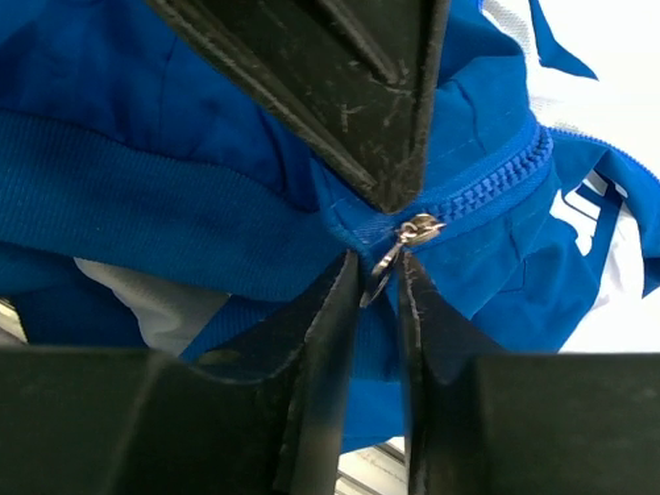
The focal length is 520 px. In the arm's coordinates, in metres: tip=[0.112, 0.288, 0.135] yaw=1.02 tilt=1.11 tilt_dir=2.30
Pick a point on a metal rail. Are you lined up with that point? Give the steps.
Metal rail: pixel (373, 483)
Spot straight below the gripper: (377, 265)
Gap right in the image ≈ 0.068 m
Gap up in the image ≈ -0.112 m
Image right, in the arm's axes = (cos(yaw), sin(yaw)) = (cos(1.02), sin(1.02)) = (0.523, 0.852)
Image up, in the arm's axes = (-sin(yaw), cos(yaw)) = (-0.852, 0.523)
Move = gap right · image right + gap up · image up = 0.068 · (0.523, 0.852) + (-0.112) · (-0.852, 0.523) = (0.131, -0.001) m
Target = tip + move = (0.112, 0.288) + (0.131, -0.001) = (0.243, 0.287) m
Distance to move = √(0.131² + (-0.001)²) = 0.131 m
Lined up (within 0.02 m)? 0.131 ≥ 0.02, so no
